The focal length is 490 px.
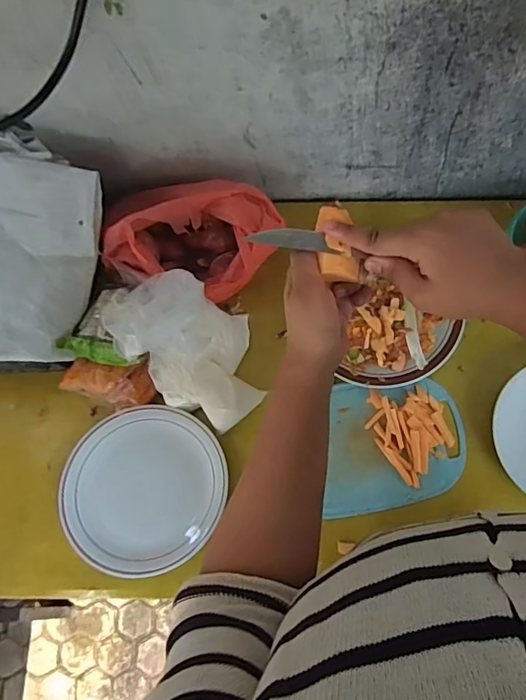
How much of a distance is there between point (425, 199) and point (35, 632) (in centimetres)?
149.5

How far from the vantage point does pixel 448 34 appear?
514mm

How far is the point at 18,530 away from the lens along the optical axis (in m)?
0.737

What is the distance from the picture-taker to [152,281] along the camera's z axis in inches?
26.56

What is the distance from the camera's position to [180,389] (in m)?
0.696

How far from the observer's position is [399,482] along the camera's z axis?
0.634m

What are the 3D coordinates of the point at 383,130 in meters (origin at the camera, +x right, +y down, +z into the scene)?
(0.169, -0.292, 0.654)

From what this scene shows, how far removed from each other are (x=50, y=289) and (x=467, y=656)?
2.191 ft

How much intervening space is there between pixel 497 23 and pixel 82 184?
0.541m

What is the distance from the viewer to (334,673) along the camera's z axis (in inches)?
8.58

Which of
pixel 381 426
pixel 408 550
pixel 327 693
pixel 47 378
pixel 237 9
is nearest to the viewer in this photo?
pixel 327 693

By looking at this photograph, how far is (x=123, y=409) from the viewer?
730 millimetres

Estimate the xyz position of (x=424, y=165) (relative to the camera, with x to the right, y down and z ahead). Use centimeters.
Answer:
(24.6, -27.2, 70.9)

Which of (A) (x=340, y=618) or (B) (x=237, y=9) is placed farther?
(B) (x=237, y=9)

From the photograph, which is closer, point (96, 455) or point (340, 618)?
point (340, 618)

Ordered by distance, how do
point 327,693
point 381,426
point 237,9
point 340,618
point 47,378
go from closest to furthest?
point 327,693 → point 340,618 → point 237,9 → point 381,426 → point 47,378

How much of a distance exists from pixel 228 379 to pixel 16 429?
0.336m

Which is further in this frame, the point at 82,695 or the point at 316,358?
the point at 82,695

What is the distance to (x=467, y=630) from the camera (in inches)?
8.47

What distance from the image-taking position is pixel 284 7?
0.514 metres

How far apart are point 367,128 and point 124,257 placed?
376mm

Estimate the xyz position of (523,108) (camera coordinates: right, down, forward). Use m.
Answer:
(0.336, -0.306, 0.588)

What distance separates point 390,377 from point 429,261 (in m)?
0.338
